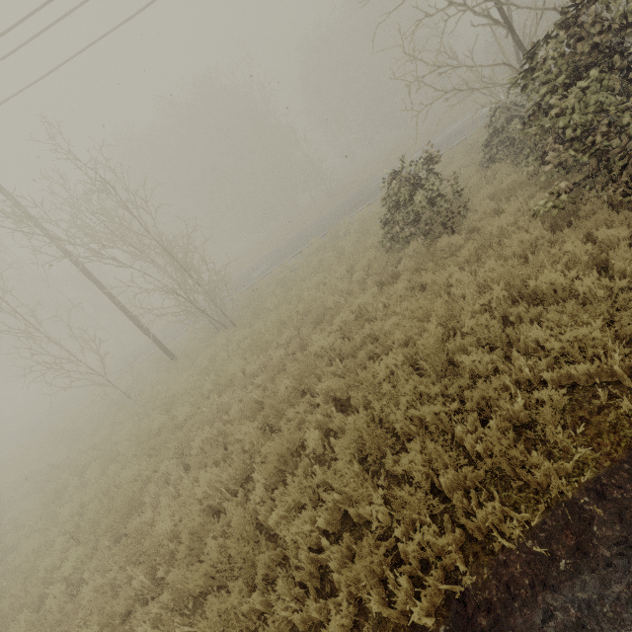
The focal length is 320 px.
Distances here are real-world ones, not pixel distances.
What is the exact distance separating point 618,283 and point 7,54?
17320 mm

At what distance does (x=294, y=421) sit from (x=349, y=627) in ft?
10.9

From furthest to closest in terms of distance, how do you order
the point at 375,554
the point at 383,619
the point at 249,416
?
the point at 249,416 → the point at 375,554 → the point at 383,619

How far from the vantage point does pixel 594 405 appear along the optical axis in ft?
12.1

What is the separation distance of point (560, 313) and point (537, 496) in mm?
2887

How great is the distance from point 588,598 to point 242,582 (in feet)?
12.8

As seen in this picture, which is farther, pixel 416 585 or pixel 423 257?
pixel 423 257

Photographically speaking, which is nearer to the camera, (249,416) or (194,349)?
(249,416)

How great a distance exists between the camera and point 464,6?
684cm

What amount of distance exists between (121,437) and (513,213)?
45.6 ft

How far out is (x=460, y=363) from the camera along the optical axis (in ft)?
16.9

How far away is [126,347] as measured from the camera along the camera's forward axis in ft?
102

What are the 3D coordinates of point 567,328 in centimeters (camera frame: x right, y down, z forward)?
(335, 16, 421)

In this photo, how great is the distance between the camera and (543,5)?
6.60 metres

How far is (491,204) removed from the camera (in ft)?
26.9

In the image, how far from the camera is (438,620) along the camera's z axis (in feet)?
9.93

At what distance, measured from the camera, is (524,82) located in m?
6.03

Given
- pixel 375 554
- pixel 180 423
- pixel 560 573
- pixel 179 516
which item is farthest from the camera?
pixel 180 423

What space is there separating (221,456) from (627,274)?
7980mm

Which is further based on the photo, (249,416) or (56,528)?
(56,528)
